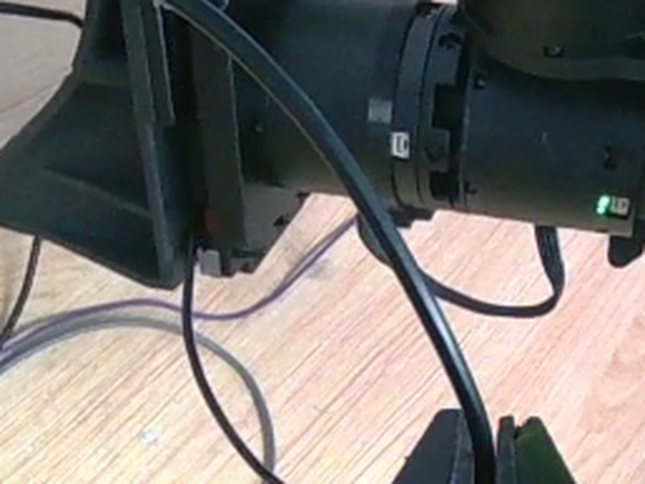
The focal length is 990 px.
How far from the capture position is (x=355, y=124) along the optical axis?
242mm

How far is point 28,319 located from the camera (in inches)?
13.87

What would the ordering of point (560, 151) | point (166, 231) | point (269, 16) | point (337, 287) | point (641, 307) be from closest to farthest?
1. point (560, 151)
2. point (269, 16)
3. point (166, 231)
4. point (337, 287)
5. point (641, 307)

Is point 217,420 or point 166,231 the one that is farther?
point 217,420

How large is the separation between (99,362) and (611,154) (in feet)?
0.68

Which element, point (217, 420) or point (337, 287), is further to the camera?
point (337, 287)

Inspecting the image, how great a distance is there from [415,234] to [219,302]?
0.353 ft

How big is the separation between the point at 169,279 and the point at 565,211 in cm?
11.4

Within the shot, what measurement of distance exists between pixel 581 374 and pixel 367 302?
12.4 centimetres

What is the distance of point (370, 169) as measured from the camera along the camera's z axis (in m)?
0.25

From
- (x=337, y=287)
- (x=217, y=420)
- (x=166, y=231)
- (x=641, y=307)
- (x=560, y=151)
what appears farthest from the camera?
(x=641, y=307)

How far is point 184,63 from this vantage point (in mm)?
254

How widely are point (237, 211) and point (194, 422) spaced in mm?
121

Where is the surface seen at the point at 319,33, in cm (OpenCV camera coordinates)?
(0.0, -5.0, 24.5)

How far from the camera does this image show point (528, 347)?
0.46 metres

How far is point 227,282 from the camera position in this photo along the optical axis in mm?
395

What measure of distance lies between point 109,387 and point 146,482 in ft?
0.12

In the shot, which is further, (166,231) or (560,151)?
(166,231)

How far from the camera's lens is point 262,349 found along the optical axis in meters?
0.39

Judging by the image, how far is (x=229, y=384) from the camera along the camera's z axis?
1.243 feet

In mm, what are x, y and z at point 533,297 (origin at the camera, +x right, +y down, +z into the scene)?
(104, 27, 478)

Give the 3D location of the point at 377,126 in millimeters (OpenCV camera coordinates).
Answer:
(14, -27, 240)

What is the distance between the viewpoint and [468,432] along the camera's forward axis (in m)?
0.13
